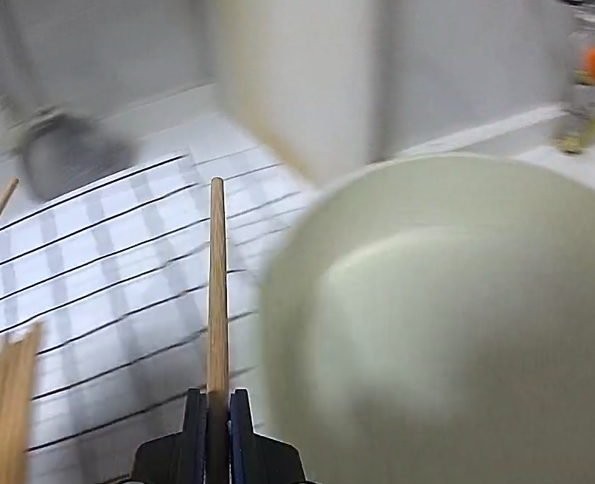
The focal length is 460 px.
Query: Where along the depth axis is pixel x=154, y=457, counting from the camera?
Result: approximately 8.0 centimeters
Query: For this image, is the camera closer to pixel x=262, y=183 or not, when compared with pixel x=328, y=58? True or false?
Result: false
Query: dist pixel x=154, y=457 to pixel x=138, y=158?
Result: approximately 45.2 centimeters
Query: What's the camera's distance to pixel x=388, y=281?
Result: approximately 29.5 centimeters
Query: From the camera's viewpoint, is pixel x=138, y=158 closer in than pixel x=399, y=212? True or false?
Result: false
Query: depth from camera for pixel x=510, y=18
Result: approximately 35.2 centimeters
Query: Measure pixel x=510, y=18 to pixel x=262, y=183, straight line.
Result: approximately 28.8 centimeters
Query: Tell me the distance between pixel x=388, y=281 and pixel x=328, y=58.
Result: approximately 16.5 centimeters
